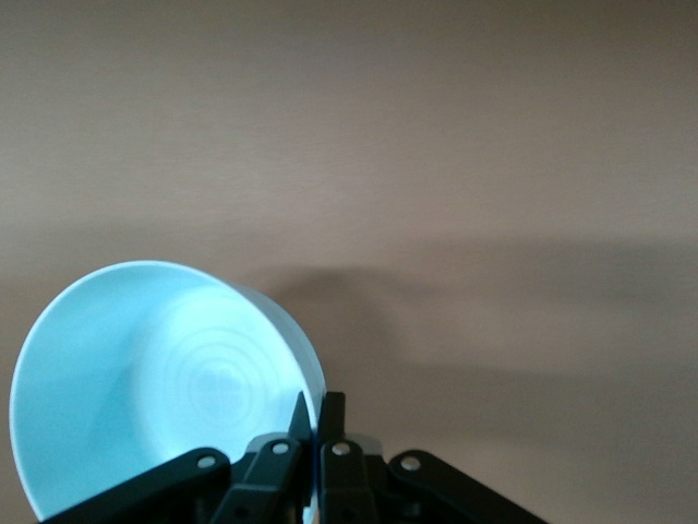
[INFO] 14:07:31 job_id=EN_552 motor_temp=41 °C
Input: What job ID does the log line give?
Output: The job ID is EN_552.
Input: Report the depth value at the blue bowl at (164, 371). Give it in centimetres.
Output: The camera is 19.1 centimeters from the blue bowl at (164, 371).
Input: i need the depth for the point at (462, 359)
Give it in centimetres.
Output: Maybe 21.8 centimeters.
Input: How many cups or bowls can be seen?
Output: One.
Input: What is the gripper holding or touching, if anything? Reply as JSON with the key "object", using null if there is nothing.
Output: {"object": "pale blue cup"}
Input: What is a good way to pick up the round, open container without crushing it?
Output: Pinch its rim gently.
